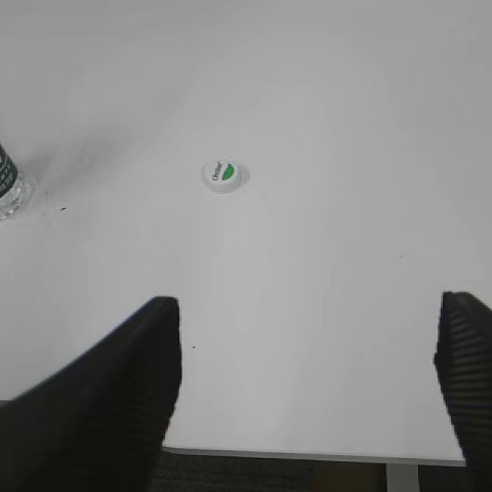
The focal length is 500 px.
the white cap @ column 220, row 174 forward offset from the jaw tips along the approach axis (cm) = 32.3
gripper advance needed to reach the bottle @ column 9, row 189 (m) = 0.293
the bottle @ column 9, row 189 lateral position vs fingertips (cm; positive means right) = -24.0
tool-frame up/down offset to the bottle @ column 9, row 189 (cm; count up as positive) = -6.8
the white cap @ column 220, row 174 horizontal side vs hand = left
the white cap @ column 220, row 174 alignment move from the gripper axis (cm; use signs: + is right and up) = (-7.5, -6.7)
